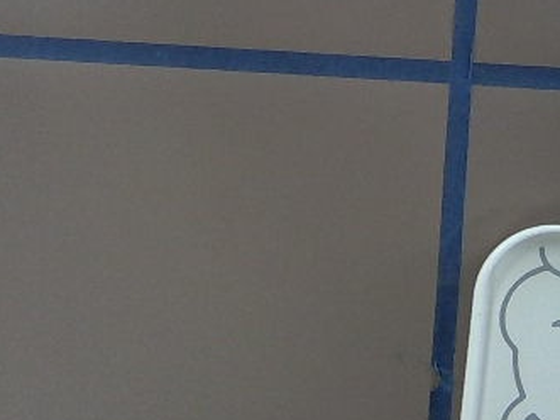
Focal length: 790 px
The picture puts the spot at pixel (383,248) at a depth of 13.7 inches.
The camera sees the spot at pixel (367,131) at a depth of 13.5 inches.
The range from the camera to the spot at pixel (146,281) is 14.0 inches.
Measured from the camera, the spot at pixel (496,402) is 13.8 inches away.
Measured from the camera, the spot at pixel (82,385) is 14.2 inches away.
